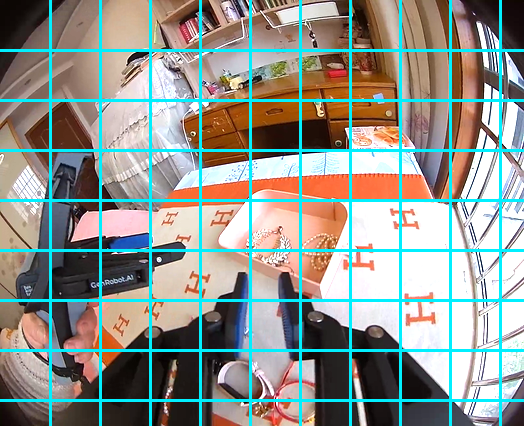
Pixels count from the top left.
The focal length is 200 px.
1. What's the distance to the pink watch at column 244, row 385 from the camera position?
Approximately 19.9 cm.
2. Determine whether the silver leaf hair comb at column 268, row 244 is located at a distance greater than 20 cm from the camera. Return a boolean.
True
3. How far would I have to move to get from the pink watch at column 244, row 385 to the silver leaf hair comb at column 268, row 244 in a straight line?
Approximately 21.8 cm.
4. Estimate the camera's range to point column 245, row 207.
Approximately 34.9 cm.
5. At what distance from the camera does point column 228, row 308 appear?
Approximately 8.5 cm.
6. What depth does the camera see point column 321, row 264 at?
Approximately 27.3 cm.
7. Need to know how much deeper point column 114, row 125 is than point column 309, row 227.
Approximately 92.7 cm.
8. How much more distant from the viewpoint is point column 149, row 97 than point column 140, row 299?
Approximately 65.6 cm.
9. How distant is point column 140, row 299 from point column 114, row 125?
Approximately 174.9 cm.
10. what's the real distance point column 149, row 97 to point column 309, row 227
Approximately 140.0 cm.
